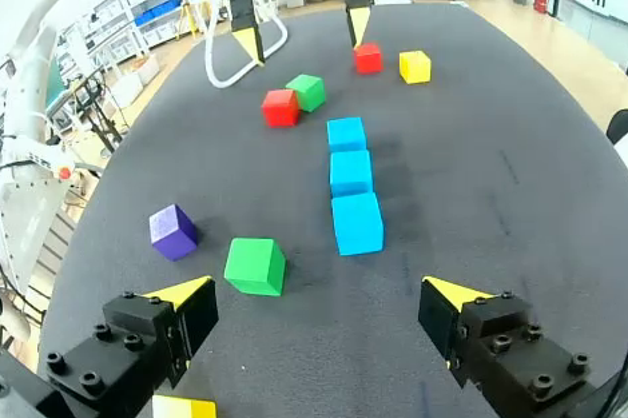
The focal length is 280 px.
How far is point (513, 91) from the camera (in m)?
0.288
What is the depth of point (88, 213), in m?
0.267
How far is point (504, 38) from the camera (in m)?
0.394
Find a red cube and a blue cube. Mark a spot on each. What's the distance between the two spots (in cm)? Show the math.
Red cube: pixel (279, 106), depth ≈ 28.0 cm
Blue cube: pixel (360, 229), depth ≈ 17.2 cm
Difference in the image plane ≈ 12.7 cm
Depth difference = 28.0 − 17.2 = 10.8 cm
Distance = √(difference in the image plane² + depth difference²) = √(12.7² + 10.8²) = 16.7 cm
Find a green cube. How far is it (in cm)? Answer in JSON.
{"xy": [309, 86], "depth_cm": 29.5}
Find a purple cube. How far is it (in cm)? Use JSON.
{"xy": [173, 231], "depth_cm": 19.0}
